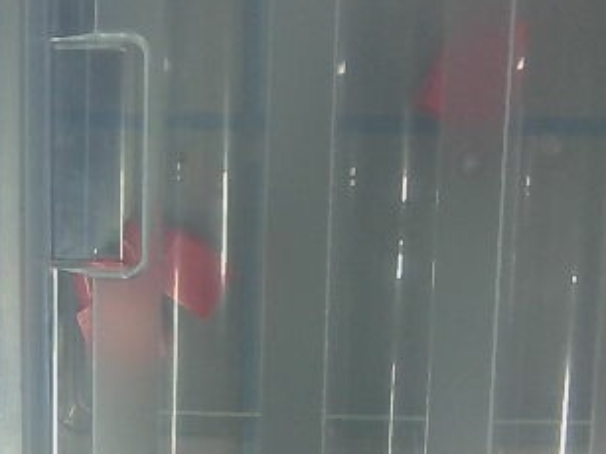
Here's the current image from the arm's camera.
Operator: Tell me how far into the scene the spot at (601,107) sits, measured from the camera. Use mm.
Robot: 326 millimetres
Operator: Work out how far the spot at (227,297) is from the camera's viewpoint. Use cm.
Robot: 32.2 centimetres
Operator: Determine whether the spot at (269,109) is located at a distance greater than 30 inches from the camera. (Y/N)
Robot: N
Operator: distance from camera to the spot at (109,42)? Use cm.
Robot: 30.9 centimetres
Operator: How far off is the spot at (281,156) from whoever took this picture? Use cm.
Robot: 31.8 centimetres
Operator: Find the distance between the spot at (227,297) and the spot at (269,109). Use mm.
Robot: 67 millimetres
